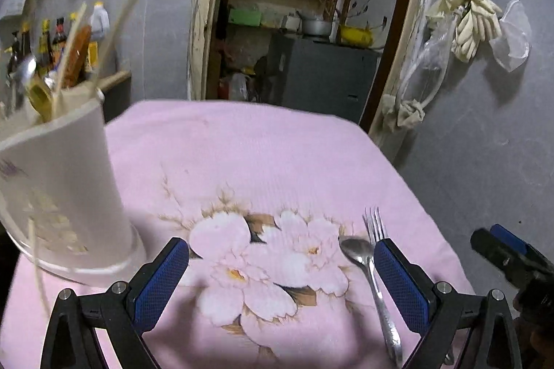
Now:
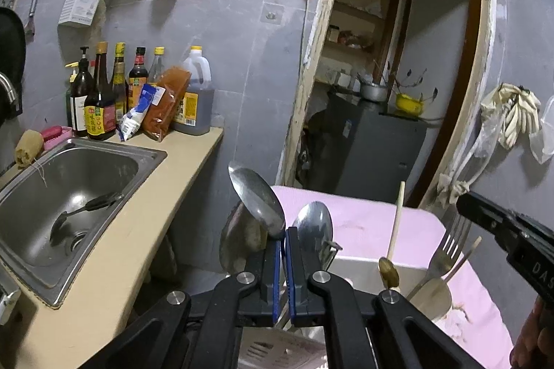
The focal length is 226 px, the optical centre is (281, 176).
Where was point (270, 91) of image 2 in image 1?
[167, 24]
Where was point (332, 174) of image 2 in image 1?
hidden
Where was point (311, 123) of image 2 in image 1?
[257, 67]
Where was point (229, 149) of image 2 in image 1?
[138, 89]
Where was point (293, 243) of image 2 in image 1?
on the gripper
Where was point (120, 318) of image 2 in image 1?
out of view
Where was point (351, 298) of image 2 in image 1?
on the gripper
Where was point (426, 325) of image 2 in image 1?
on the gripper
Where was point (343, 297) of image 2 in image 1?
on the gripper
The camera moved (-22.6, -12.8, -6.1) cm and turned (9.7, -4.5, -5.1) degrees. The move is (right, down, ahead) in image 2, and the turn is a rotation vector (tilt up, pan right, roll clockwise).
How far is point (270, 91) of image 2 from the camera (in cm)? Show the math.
Match in image 1: (167, 24)
Lens distortion: too large to triangulate
Depth by eye ≈ 64.5 cm
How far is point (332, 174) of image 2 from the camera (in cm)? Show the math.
Match in image 1: hidden, so can't triangulate
Depth by eye ≈ 131.5 cm
